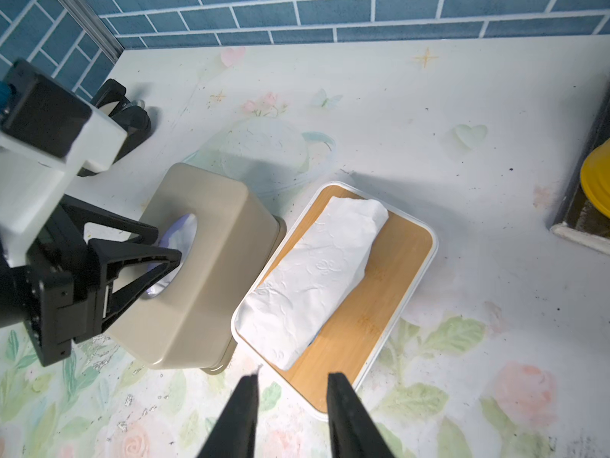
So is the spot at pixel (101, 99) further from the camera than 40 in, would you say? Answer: no
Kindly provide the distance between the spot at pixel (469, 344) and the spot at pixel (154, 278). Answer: 11.2 in
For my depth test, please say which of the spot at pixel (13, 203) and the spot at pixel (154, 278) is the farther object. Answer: the spot at pixel (154, 278)
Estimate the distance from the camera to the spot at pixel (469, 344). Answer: 9.9 in
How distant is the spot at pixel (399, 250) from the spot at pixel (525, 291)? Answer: 5.2 in
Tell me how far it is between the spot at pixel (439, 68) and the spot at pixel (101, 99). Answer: 21.9 in
